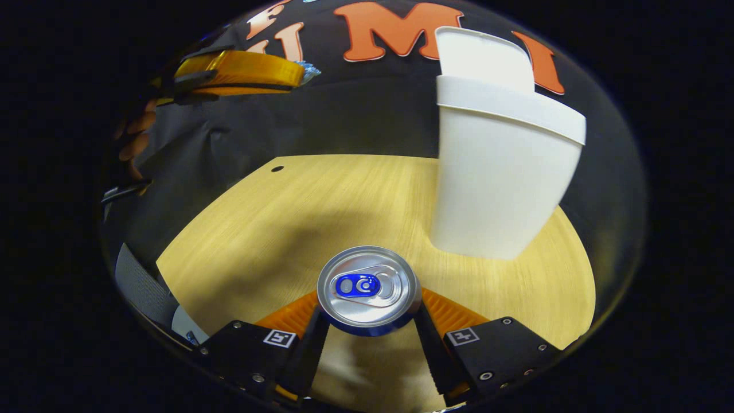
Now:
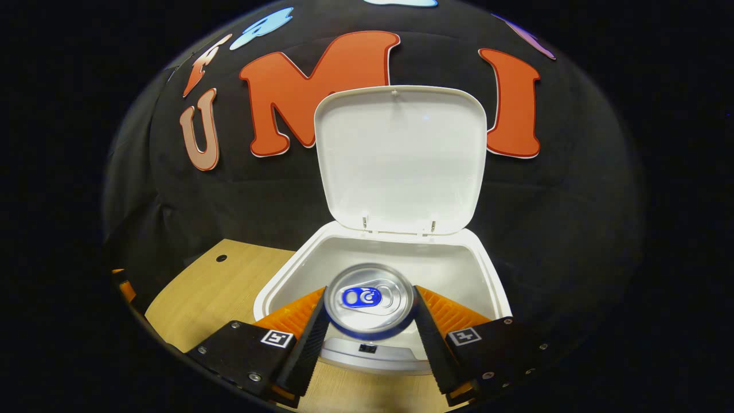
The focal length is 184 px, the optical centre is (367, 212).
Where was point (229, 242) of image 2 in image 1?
[283, 158]
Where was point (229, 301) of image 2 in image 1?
[294, 196]
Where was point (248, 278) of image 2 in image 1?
[316, 176]
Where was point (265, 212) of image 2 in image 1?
[343, 112]
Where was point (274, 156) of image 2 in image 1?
[368, 60]
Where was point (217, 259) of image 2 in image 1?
[272, 170]
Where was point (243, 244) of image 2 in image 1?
[301, 156]
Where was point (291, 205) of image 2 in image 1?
[374, 103]
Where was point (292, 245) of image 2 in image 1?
[362, 147]
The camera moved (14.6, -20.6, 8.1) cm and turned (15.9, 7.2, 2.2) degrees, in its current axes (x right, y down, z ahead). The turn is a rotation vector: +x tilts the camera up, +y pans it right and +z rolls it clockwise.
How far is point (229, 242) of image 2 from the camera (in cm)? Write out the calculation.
Match in image 1: (283, 158)
Lens distortion: too large to triangulate
Estimated depth ~ 64.7 cm
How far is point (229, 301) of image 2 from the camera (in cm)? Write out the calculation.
Match in image 1: (294, 196)
Lens distortion: too large to triangulate
Estimated depth ~ 35.1 cm
